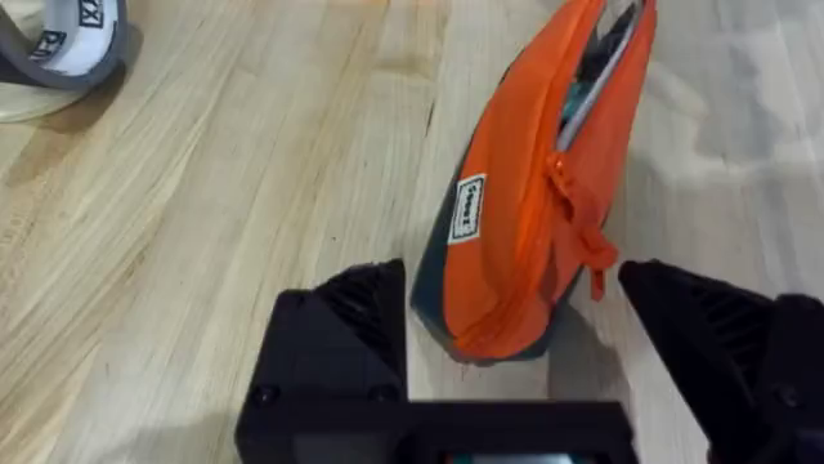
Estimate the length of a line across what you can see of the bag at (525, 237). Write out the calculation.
Real size: about 16.8 cm
Endpoints: (483, 358), (597, 39)
Size in pixels = sqrt((597 - 483)^2 + (358 - 39)^2) = 339 px
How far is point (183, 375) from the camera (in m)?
0.230
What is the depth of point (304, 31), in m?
0.338
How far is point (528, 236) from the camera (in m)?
0.191
